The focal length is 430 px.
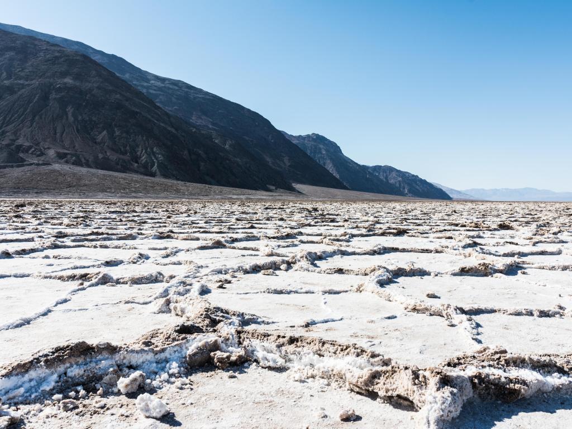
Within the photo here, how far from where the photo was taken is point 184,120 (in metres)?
71.6

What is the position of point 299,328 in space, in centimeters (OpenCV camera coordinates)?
(7, 59, 224)

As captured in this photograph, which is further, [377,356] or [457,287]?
[457,287]

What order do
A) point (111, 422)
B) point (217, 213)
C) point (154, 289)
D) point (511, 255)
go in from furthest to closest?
point (217, 213), point (511, 255), point (154, 289), point (111, 422)

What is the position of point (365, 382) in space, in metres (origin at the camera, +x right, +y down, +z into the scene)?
(0.29, 0.62, 1.60)

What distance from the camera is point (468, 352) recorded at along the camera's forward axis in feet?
6.23

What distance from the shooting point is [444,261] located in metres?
4.44

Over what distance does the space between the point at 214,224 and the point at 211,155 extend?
50535 mm

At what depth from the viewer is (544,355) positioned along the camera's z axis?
1835 mm

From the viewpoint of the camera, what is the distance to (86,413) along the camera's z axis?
1452 millimetres

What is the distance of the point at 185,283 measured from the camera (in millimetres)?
3146

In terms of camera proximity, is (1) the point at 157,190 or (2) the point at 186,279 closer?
(2) the point at 186,279

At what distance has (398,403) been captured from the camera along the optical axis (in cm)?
151

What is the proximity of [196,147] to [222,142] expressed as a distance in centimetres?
1184

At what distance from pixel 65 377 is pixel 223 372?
1.97ft

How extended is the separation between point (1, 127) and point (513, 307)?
52213mm

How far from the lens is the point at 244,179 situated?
5866 centimetres

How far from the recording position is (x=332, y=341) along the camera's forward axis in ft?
6.55

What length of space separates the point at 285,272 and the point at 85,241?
330cm

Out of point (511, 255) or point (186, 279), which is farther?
point (511, 255)

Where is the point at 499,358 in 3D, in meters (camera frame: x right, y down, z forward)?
(0.87, 0.58, 1.76)

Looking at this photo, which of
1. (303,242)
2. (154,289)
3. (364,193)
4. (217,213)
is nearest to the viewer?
(154,289)

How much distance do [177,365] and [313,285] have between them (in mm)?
1646
